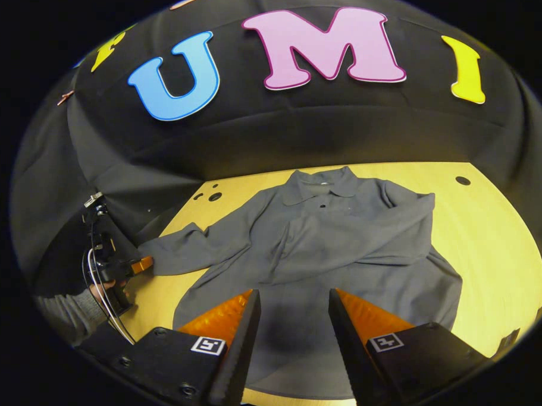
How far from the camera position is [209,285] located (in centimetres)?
35.2

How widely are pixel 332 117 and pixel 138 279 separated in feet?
2.58

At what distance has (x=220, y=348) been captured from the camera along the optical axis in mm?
61

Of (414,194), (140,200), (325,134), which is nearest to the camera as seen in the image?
(414,194)

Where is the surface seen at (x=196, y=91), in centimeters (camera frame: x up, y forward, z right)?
(36.7, 43.2, -22.3)

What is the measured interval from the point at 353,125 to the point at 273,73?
280mm

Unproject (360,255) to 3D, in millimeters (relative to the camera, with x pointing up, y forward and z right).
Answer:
(-106, 301, 159)

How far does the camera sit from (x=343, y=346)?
77 mm

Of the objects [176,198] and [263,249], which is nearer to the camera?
[263,249]

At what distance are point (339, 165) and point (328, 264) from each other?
431 mm

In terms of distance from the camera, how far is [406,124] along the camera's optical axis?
1.350 feet

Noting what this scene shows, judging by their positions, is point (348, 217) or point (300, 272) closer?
point (300, 272)

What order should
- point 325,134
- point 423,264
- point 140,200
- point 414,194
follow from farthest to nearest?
1. point 140,200
2. point 325,134
3. point 414,194
4. point 423,264

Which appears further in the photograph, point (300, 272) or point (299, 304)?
point (300, 272)

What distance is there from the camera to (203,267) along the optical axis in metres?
0.40

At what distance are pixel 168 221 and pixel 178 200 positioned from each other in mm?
148

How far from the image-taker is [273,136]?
1.838 ft

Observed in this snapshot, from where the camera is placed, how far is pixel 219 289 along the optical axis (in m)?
0.34

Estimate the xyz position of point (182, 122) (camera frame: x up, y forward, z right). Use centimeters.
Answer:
(30.0, 52.9, -29.4)

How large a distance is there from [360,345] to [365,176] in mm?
564

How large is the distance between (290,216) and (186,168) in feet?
1.59

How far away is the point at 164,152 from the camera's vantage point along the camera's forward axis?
0.63 m

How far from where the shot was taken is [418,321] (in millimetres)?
164
